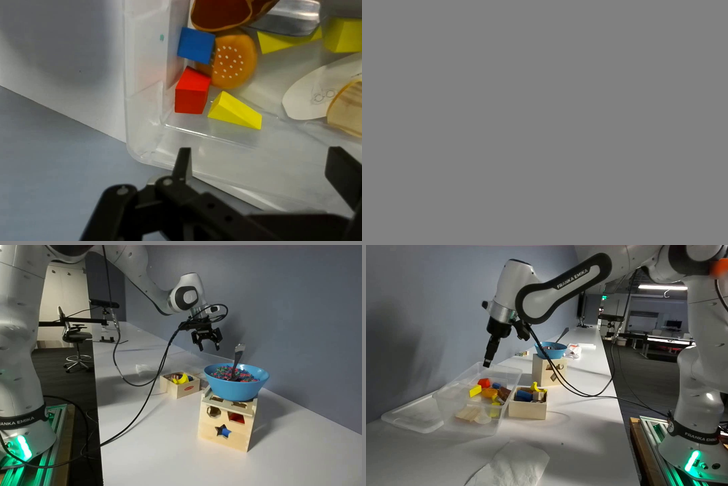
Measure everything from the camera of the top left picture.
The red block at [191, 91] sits 27 centimeters from the camera.
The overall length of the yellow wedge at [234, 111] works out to 7 centimeters.
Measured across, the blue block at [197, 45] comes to 4 centimeters.
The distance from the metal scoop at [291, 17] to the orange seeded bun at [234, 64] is 7 centimeters.
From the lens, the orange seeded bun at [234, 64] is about 27 centimeters away.
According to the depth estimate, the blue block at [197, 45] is 26 centimeters from the camera.
